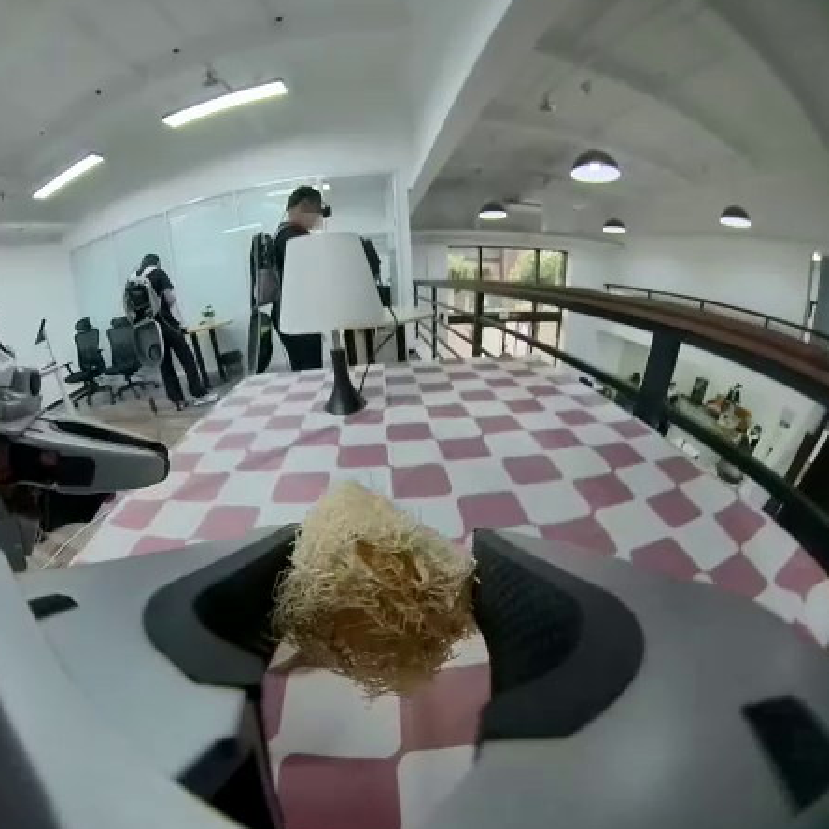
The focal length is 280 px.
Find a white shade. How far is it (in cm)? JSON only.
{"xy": [329, 290], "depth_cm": 46.7}
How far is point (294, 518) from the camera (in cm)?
34.8
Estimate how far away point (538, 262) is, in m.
6.55
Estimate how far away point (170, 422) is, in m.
2.39
